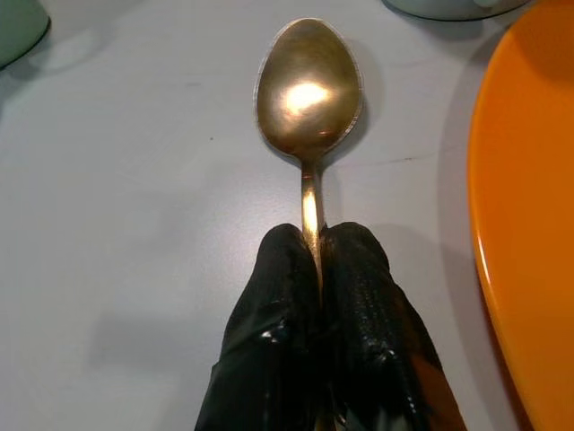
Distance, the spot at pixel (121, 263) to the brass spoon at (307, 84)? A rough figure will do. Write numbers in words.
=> nine centimetres
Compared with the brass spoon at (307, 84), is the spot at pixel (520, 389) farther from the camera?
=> nope
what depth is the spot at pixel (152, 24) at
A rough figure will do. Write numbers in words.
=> twenty centimetres
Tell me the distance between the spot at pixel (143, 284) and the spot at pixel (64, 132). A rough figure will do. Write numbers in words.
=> nine centimetres
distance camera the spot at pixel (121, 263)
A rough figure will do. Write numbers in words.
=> twelve centimetres
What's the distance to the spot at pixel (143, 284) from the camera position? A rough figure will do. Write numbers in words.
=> eleven centimetres
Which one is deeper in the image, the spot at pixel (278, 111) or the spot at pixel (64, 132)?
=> the spot at pixel (64, 132)
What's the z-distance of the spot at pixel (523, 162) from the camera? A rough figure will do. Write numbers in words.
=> ten centimetres
